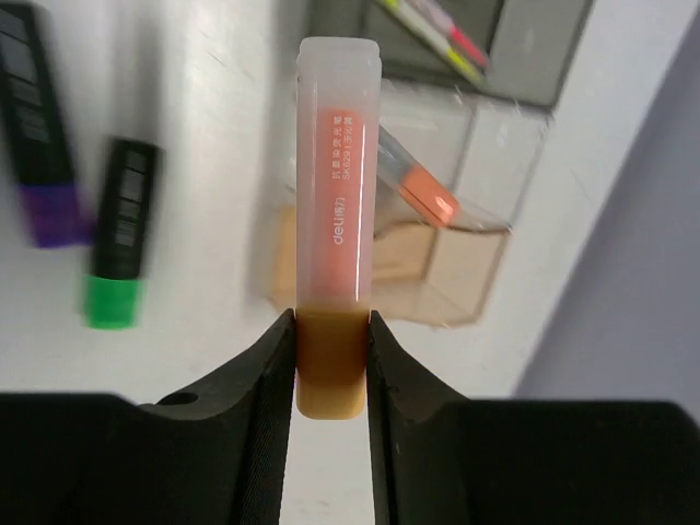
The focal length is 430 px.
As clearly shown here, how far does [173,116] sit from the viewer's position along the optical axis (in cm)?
22.2

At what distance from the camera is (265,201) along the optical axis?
27.1 centimetres

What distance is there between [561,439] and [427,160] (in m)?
0.310

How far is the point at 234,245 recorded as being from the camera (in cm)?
27.3

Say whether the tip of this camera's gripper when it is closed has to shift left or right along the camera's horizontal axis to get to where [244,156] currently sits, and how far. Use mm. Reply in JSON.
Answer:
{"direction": "left", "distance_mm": 56}

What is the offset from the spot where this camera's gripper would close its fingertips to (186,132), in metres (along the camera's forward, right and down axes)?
(0.079, -0.082, -0.090)

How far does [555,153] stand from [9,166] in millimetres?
412

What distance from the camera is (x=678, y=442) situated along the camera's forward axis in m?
0.031

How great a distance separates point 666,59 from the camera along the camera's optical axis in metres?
0.426

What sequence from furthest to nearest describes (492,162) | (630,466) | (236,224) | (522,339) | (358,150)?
(522,339), (492,162), (236,224), (358,150), (630,466)

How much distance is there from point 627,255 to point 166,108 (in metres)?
0.530

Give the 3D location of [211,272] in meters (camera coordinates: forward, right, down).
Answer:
(0.274, -0.089, 0.002)

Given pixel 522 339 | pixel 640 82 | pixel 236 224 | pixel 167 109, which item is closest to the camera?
pixel 167 109

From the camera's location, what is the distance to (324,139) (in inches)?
4.69

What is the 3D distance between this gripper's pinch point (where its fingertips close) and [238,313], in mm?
165

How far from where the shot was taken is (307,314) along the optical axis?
0.433 ft

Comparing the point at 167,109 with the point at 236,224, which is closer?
the point at 167,109

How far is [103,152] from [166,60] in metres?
0.055

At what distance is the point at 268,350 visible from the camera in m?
0.103

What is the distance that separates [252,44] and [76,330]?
0.189 metres

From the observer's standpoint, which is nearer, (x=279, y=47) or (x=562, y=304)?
(x=279, y=47)

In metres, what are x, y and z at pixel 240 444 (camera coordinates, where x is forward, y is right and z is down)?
(0.068, -0.018, 0.028)

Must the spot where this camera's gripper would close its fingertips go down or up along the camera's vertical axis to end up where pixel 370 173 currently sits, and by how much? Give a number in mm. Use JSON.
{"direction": "up", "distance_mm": 45}

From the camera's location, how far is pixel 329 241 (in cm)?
12.6

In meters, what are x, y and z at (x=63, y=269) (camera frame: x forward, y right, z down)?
(0.227, -0.153, 0.000)

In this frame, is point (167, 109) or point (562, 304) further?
point (562, 304)

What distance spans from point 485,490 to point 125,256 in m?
0.236
